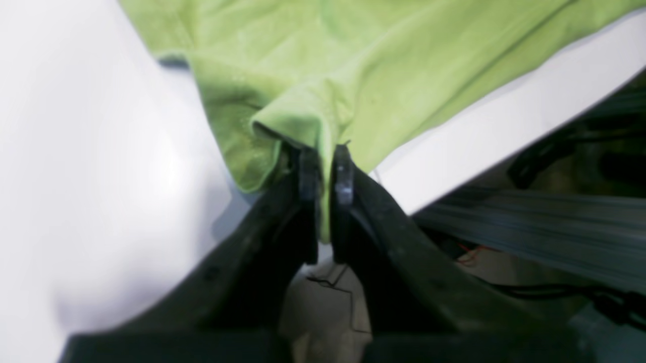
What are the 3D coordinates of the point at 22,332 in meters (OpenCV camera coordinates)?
(-0.143, 0.069, 0.124)

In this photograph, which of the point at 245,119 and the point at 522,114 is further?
the point at 522,114

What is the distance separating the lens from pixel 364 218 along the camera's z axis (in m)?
0.081

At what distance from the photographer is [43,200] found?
0.124 m

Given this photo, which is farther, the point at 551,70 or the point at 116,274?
the point at 551,70

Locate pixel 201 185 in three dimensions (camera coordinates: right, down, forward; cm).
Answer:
(-6.4, 0.1, 13.9)

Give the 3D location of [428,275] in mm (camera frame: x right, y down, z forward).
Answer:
(22, 20, 59)

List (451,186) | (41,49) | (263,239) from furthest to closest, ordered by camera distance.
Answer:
(451,186) > (41,49) > (263,239)

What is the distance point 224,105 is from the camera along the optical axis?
4.99 inches

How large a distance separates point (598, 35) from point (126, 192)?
321 mm

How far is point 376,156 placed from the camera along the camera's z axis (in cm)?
14.5

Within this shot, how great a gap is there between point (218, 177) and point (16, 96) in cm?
9.2

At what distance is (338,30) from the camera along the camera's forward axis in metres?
0.144

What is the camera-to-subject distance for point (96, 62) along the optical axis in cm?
12.4

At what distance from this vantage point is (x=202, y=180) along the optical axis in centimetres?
13.9

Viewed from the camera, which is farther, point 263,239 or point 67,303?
point 67,303

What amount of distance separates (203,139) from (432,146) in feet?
0.426

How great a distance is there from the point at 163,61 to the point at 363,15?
104 millimetres

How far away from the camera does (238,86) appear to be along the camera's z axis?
0.125 metres

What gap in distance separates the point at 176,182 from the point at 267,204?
0.077 m

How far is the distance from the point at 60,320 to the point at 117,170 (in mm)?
77

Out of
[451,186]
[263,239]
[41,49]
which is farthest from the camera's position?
[451,186]

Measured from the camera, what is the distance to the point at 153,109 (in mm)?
132
